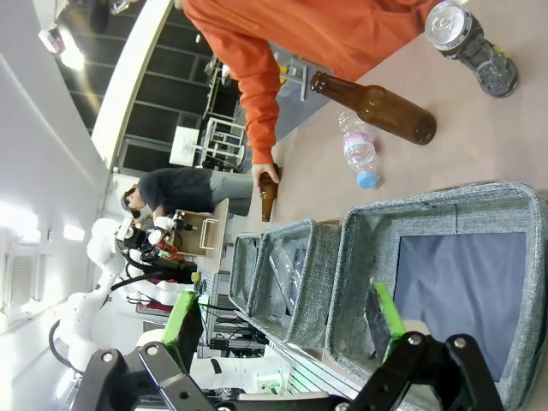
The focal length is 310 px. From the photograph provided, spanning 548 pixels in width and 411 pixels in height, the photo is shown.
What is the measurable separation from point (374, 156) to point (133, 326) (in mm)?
5560

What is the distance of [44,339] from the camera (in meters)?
2.728

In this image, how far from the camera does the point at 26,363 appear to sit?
7.136ft

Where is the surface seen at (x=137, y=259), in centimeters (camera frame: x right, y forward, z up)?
(-49.9, 104.4, -17.3)

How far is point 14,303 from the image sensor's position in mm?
2038

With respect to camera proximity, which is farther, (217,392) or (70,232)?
(70,232)

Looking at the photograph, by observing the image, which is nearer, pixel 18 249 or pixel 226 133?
pixel 18 249

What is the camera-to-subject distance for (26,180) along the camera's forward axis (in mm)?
2187

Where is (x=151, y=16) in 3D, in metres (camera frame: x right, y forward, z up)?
(-2.648, 5.363, 4.165)

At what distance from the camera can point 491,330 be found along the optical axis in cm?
25.6

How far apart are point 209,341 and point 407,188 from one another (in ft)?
7.258

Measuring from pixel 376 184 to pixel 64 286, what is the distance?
174.35 inches

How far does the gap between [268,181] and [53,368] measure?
402.9 centimetres

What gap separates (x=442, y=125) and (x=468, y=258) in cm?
19.4

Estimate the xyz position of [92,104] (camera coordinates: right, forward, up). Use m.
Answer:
(-3.577, 5.101, 2.083)

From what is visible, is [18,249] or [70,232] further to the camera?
[70,232]

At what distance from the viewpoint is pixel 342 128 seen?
641 millimetres

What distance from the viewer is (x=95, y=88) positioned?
510.4 cm

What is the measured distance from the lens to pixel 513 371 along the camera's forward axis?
16.6 centimetres

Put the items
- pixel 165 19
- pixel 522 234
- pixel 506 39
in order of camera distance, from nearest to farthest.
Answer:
pixel 522 234
pixel 506 39
pixel 165 19

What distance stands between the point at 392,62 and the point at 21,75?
8.402 ft

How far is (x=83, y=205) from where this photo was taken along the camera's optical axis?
13.476 feet

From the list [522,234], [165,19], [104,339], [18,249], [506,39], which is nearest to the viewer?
[522,234]
